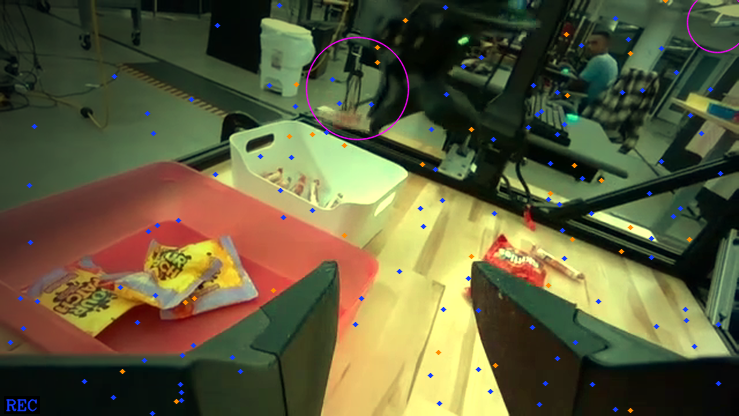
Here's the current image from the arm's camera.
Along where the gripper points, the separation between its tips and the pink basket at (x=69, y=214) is 8 in.
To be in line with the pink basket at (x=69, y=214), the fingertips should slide 11 in to the left.
